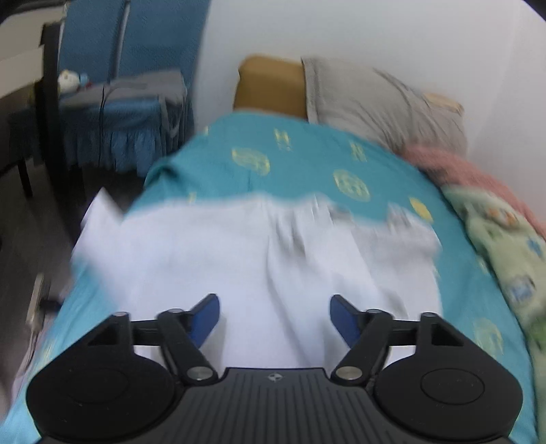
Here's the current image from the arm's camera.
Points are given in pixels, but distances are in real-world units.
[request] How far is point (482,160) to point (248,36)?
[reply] It's about 1.12 m.
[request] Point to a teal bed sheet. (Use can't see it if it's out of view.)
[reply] (307,161)
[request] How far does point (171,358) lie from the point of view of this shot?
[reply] Close to 0.07 m.
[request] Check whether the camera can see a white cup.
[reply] No.
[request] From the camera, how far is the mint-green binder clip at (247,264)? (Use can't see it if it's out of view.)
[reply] can't see it
